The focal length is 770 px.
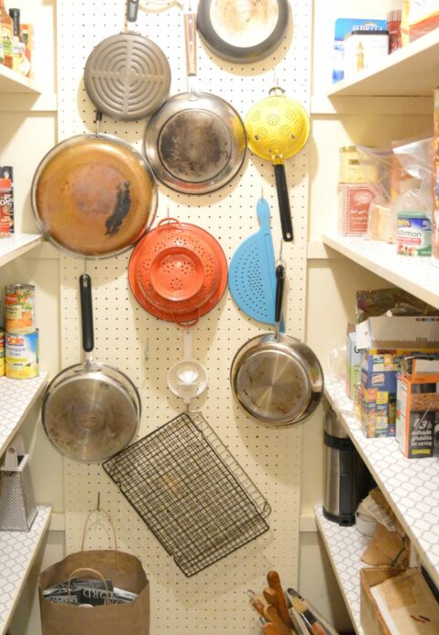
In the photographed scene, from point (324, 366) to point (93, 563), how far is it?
895 mm

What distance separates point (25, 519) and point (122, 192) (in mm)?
935

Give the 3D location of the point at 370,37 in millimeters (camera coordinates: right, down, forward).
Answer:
(374, -694, 1906)

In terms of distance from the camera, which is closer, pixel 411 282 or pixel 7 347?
pixel 411 282

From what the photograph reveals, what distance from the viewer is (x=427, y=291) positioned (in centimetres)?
123

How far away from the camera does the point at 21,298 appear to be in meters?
2.10

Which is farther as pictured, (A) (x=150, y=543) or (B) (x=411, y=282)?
(A) (x=150, y=543)

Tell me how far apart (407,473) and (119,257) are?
101cm

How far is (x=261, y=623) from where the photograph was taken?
231 centimetres

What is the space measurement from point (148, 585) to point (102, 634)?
174mm

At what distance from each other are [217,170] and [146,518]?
3.34ft

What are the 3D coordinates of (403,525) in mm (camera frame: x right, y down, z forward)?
(312, 353, 1341)

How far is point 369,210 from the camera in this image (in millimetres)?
2028

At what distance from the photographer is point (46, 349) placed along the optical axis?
88.6 inches

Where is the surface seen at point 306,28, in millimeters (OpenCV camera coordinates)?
(234, -775, 2063)

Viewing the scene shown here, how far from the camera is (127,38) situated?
6.63 ft

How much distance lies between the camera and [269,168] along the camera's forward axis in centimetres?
213

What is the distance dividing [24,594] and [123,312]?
2.95 feet

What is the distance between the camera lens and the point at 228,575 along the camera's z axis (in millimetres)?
2315

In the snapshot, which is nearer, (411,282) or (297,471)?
(411,282)

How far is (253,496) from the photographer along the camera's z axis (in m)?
2.28
